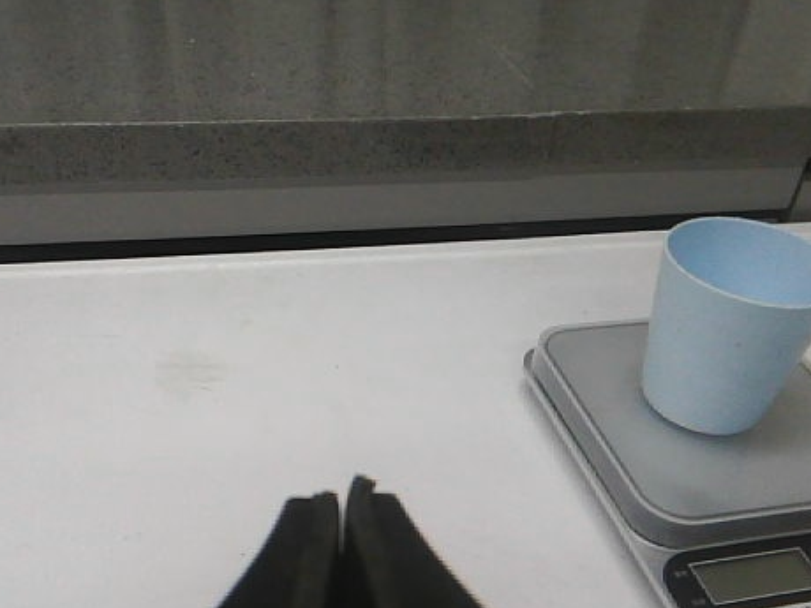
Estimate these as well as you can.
**Question:** Which side of the image centre has room free of the cup, right or left?
**Answer:** left

**Question:** If I push the cup from its left side, will it move toward the centre or away from the centre of the photo?
**Answer:** away from the centre

